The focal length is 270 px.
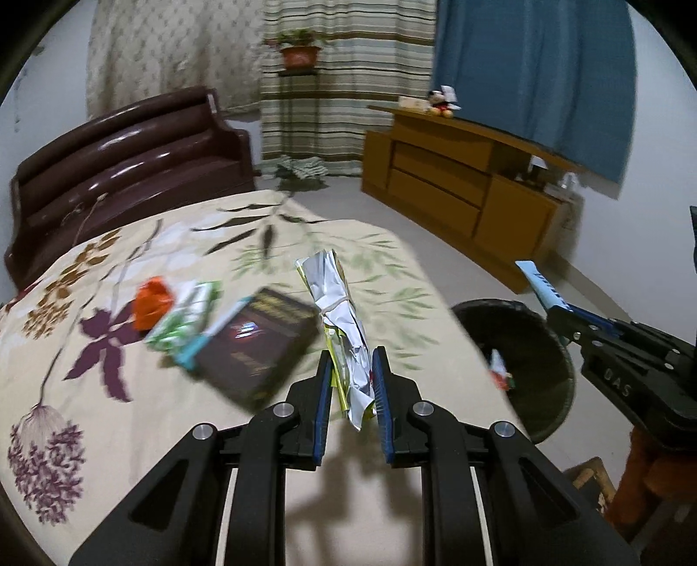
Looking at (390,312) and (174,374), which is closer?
(174,374)

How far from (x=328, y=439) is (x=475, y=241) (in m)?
1.340

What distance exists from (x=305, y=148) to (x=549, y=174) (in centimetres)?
172.7

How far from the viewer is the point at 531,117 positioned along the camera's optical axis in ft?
3.513

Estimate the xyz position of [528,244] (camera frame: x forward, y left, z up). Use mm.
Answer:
(1004, -791, 216)

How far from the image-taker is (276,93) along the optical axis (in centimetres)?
166.6

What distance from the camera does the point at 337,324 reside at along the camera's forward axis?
122 millimetres

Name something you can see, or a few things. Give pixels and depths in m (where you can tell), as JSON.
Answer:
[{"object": "orange wrapper", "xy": [153, 303], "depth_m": 0.173}, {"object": "brown sofa", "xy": [126, 160]}, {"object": "bin", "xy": [518, 362], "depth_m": 0.394}, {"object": "dark book", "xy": [261, 344], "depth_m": 0.168}, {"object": "floral tablecloth", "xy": [131, 392]}]

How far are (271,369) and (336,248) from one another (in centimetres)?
17.1

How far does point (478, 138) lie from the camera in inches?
37.82

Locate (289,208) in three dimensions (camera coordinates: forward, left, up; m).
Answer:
(0.422, 0.106, 0.141)

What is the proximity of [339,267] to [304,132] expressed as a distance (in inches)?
82.71

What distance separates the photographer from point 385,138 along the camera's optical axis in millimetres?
1485

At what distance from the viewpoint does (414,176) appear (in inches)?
56.84

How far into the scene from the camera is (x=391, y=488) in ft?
0.397

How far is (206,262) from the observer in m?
0.261

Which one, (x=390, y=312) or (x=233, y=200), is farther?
(x=233, y=200)

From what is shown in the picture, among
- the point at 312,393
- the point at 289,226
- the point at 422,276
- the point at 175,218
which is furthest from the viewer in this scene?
the point at 175,218
